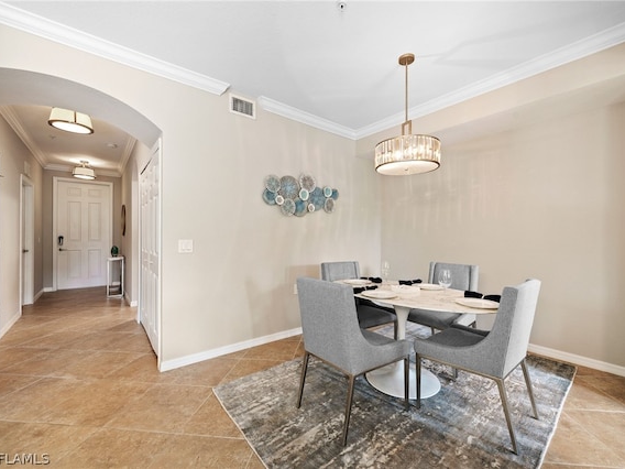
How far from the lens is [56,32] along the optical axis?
2.07m

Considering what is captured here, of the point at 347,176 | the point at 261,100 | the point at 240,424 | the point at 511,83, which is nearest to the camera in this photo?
the point at 240,424

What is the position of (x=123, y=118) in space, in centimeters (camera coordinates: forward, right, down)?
(263, -172, -106)

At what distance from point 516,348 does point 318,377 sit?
1.49m

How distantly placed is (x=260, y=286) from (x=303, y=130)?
2.00 meters

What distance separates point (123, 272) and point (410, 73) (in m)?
6.01

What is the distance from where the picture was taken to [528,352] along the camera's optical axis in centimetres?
283

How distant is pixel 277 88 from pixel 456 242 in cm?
277

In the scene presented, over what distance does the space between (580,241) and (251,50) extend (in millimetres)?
3447

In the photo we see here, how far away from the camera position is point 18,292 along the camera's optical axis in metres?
4.07

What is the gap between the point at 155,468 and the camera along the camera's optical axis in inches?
57.9

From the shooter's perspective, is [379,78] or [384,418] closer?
[384,418]

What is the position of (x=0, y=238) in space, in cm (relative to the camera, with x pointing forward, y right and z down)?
(330, -350, 4)

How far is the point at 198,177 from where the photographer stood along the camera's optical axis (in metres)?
2.75

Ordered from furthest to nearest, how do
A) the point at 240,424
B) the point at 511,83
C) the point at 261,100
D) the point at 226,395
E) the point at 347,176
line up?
the point at 347,176 > the point at 261,100 > the point at 511,83 > the point at 226,395 > the point at 240,424

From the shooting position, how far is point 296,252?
3.48 m

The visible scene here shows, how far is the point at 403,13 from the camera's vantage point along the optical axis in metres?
1.89

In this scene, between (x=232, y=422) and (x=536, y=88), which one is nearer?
(x=232, y=422)

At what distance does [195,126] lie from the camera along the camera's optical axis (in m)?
2.74

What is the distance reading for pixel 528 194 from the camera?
9.44ft

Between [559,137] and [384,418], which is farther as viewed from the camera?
[559,137]

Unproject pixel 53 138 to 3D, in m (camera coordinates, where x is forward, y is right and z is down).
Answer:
(4.56, -4.05, -1.51)

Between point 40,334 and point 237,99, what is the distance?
11.8 feet
